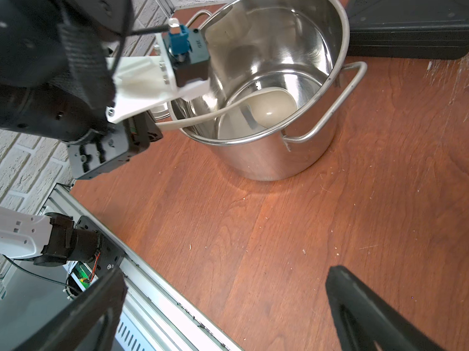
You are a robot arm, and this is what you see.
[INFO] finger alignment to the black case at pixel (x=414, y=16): Right 285 mm / up 127 mm
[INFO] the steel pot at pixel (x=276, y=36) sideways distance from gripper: Right 89 mm
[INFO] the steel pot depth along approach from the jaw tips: 395 mm
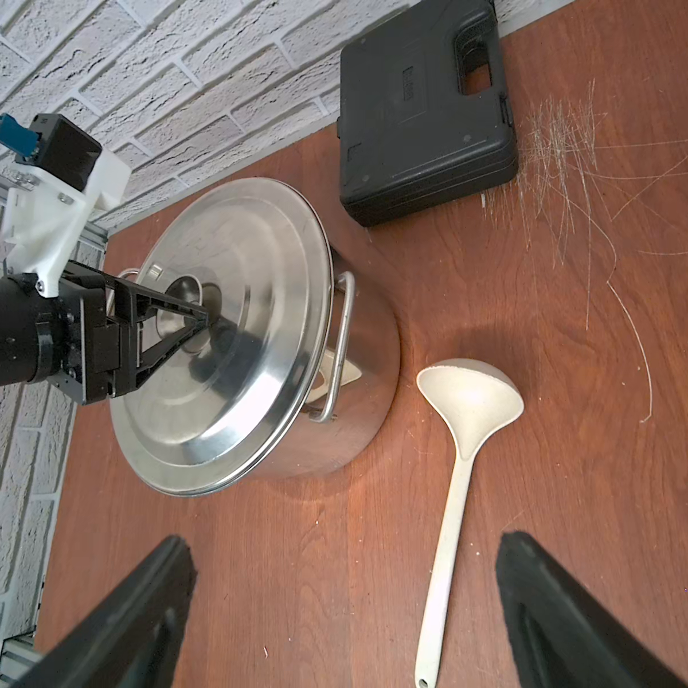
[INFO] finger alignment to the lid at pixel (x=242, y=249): Left 93 mm / up 4 mm
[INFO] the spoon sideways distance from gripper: Right 104 mm
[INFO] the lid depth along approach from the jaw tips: 263 mm
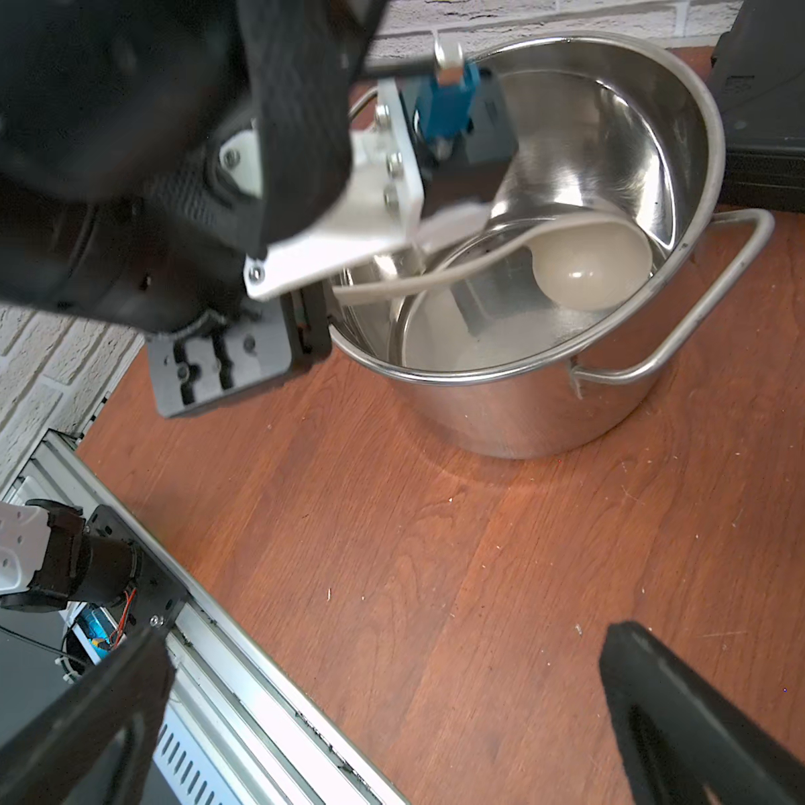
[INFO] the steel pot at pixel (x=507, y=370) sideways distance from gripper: Right 59 mm
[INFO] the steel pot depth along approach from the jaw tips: 155 mm
